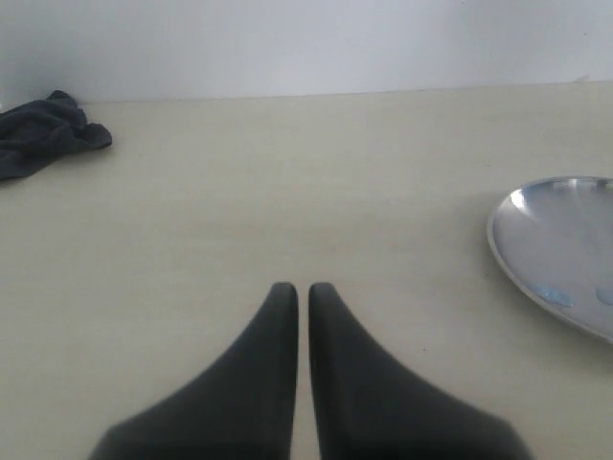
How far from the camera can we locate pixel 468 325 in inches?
12.77

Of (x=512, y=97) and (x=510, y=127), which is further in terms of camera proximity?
(x=512, y=97)

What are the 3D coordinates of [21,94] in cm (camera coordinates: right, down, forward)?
(-38.3, -15.5, 64.6)

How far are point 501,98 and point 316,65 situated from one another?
24.9 cm

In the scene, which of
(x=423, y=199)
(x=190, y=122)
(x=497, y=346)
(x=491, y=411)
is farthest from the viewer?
(x=190, y=122)

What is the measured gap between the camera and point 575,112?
0.590 m

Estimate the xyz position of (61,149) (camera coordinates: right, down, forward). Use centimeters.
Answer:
(-26.2, -6.5, 51.3)

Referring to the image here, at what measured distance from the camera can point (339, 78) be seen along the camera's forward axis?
2.102ft

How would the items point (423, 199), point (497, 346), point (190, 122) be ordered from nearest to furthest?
point (497, 346) < point (423, 199) < point (190, 122)

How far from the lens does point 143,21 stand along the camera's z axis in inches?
23.30

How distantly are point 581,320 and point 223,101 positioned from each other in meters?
0.491

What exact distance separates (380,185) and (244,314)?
203mm

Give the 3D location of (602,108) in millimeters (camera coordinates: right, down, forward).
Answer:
(376, -126, 599)

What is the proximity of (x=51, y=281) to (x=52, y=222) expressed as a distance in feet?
0.264

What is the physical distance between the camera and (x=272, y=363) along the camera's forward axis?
7.7 cm

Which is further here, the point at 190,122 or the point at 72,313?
the point at 190,122

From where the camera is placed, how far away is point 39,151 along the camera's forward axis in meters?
0.510

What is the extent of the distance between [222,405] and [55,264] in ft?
1.222

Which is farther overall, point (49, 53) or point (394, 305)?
point (49, 53)

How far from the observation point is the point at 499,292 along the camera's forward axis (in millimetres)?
349

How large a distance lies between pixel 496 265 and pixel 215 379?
1.124ft

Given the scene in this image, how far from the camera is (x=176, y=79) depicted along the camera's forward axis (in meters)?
0.638

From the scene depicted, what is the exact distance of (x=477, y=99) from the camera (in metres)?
0.631
